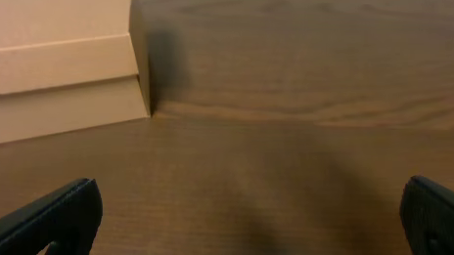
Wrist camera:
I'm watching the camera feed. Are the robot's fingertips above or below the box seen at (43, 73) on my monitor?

below

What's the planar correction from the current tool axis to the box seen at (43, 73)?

left by 175 mm, then down by 31 mm

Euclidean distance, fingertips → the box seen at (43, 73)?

248 mm

